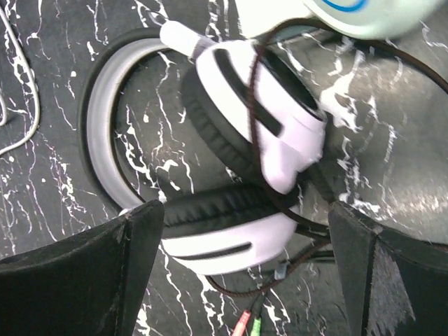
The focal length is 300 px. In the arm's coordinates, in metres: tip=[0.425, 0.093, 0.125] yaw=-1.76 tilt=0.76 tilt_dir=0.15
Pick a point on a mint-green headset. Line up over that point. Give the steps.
Mint-green headset: pixel (354, 14)
Spot straight below the gripper: (262, 192)
Offset right in the picture ~ 0.048 m
Offset up in the picture ~ 0.094 m
Picture right, in the arm's axes = (cos(yaw), sin(yaw)) = (cos(-1.76), sin(-1.76)) = (-0.188, -0.982)
Picture up, in the arm's axes = (-sin(yaw), cos(yaw)) = (0.982, -0.188)
Move = offset right * picture right + offset up * picture up = 0.048 * (-0.188, -0.982) + 0.094 * (0.982, -0.188) = (0.083, -0.065) m
Goal = tip + move = (0.425, 0.093) + (0.083, -0.065) = (0.508, 0.028) m
Length of the move = sqrt(0.083**2 + (-0.065)**2) = 0.105 m
Already lined up (within 0.02 m)? 0.105 >= 0.02, so no
